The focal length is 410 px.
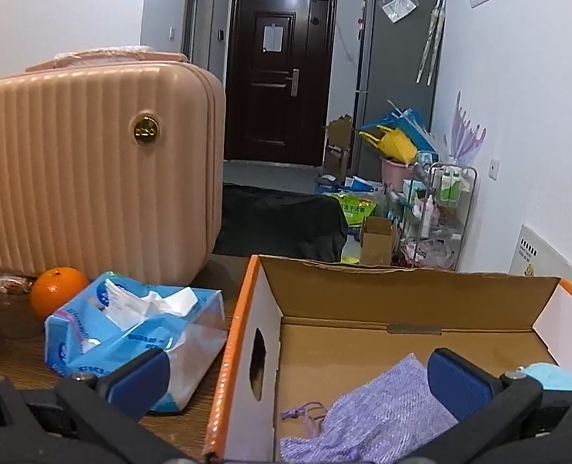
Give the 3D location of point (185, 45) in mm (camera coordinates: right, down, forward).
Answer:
(-916, -1689, 3320)

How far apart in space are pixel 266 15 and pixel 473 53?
9.813ft

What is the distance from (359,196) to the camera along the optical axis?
267.1cm

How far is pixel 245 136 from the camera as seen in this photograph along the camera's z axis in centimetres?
473.8

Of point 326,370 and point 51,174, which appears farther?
point 51,174

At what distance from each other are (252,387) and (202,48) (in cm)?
395.3

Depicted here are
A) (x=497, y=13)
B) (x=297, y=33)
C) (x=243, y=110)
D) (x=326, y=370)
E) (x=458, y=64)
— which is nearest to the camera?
(x=326, y=370)

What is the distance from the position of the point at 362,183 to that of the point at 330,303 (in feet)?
8.297

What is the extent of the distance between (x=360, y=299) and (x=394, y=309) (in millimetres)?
37

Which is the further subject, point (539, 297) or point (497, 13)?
point (497, 13)

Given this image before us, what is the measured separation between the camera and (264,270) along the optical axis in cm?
37.2

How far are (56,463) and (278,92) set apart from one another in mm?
4766

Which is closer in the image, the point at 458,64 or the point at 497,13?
the point at 497,13

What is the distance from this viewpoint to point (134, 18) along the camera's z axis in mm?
2237

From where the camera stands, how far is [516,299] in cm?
37.5

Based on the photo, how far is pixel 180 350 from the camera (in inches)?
10.76

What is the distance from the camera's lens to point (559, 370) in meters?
0.267

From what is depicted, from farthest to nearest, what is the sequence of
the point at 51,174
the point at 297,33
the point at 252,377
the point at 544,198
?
the point at 297,33 > the point at 544,198 > the point at 51,174 > the point at 252,377

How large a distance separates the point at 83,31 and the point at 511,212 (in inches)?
108.24

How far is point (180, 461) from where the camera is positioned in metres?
0.061

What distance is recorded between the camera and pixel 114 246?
0.382m

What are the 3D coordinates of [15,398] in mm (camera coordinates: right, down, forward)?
(-64, 38, 73)

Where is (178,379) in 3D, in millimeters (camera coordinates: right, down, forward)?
(-78, 104, 268)
